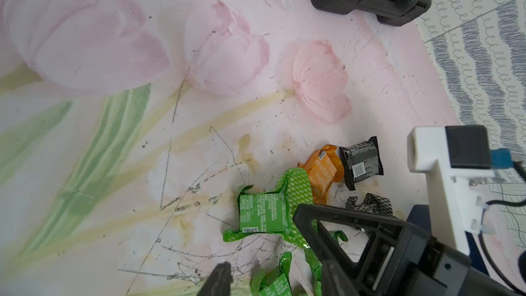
Measured left/right from the fingertips, the black packet at pixel (360, 158) sits 11.4 cm right.
To be in line with the orange wrapper, the fingertips should slide 5.5 cm right.
The distance from the camera to the orange wrapper is 26.9 cm.
The approach-axis offset between the TCP and the black packet at pixel (360, 158) is 20.8 cm.
